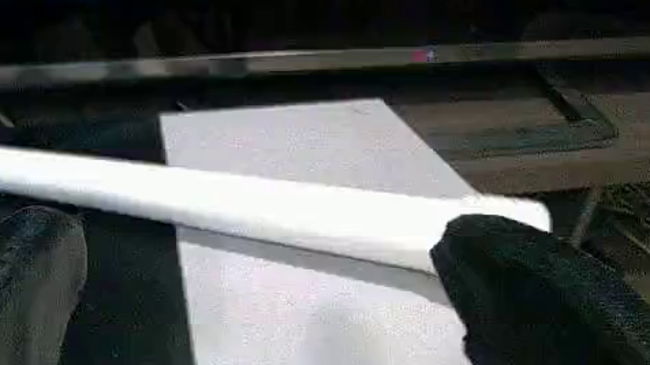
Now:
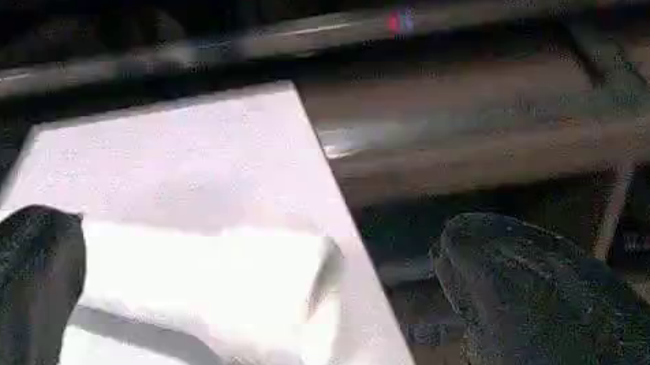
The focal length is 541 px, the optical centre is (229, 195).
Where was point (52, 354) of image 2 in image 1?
on the gripper
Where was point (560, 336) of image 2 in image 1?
on the gripper
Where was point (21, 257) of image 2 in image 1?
on the gripper
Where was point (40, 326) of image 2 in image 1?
on the gripper
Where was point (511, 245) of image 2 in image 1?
on the gripper
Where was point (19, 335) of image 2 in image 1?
on the gripper
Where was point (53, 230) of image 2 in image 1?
on the gripper
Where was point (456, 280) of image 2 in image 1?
on the gripper
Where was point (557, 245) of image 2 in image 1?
on the gripper
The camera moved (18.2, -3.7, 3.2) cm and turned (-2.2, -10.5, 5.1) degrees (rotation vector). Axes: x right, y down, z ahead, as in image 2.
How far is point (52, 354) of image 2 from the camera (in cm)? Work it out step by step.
In image 1: it moves with the camera, so can't triangulate
Depth ≈ 9.0 cm
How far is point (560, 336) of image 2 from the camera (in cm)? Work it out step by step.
In image 1: it moves with the camera, so can't triangulate
Depth ≈ 6.8 cm
